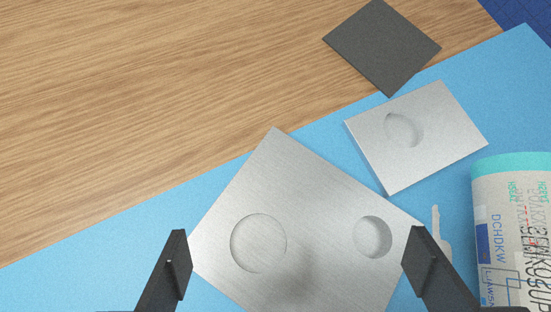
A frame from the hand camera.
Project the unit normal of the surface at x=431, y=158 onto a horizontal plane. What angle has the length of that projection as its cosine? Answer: 90°
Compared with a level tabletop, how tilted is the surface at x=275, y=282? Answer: 0°
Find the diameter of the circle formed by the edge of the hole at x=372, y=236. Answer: 1.3 inches
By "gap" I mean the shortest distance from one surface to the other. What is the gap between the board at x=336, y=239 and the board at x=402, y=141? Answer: 0.2 inches
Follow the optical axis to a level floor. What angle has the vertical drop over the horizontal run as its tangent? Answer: 71°
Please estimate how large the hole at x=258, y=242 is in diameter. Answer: 1.8 inches
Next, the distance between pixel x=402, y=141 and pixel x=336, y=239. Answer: 4.7 inches
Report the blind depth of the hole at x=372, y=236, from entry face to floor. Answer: 0.5 inches
